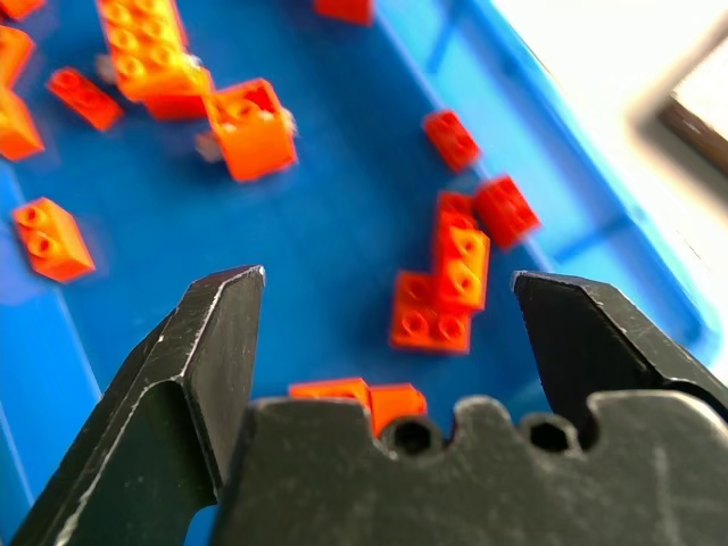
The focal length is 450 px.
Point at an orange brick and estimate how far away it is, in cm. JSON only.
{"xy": [49, 233], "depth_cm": 18.2}
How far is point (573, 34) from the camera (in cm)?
25.4
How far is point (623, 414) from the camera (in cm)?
5.4
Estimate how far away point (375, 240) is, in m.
0.21
